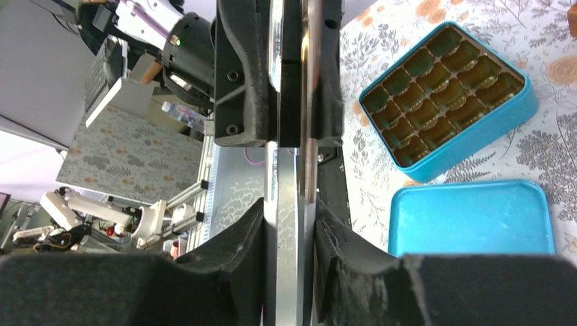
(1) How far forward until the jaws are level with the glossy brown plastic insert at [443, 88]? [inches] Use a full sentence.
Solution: Counting only the direction the gripper points, the glossy brown plastic insert at [443, 88] is ahead of the jaw tips by 10.7 inches.
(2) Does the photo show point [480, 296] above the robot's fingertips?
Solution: No.
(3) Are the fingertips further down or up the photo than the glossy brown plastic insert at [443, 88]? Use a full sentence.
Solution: The fingertips are further down in the photo.
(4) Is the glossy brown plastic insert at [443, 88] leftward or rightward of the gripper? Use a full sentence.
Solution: With respect to the fingers, the glossy brown plastic insert at [443, 88] is located on the right.
